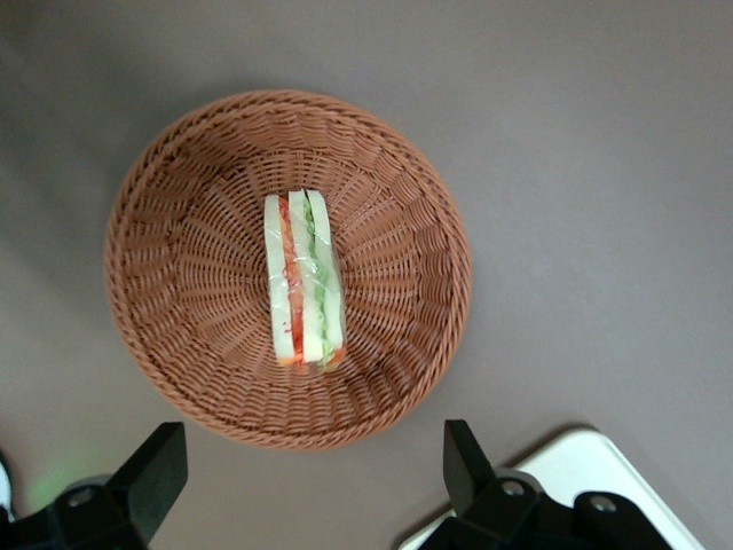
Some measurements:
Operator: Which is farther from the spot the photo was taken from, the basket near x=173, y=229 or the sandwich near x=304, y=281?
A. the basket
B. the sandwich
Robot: A
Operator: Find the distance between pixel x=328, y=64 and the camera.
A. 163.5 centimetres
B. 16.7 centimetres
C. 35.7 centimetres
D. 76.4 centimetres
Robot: C
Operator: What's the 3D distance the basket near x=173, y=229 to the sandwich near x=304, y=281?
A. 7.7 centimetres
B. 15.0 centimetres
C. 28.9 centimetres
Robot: B
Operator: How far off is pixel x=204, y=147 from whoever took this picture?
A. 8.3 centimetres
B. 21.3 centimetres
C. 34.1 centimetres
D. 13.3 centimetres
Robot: C
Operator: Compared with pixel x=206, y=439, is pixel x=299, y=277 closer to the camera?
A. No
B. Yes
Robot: B
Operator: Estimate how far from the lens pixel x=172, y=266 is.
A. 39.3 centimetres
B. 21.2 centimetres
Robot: A
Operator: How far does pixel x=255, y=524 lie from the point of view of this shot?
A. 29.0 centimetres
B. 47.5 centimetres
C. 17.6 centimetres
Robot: B
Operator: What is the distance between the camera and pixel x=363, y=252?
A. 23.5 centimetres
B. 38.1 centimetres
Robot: B
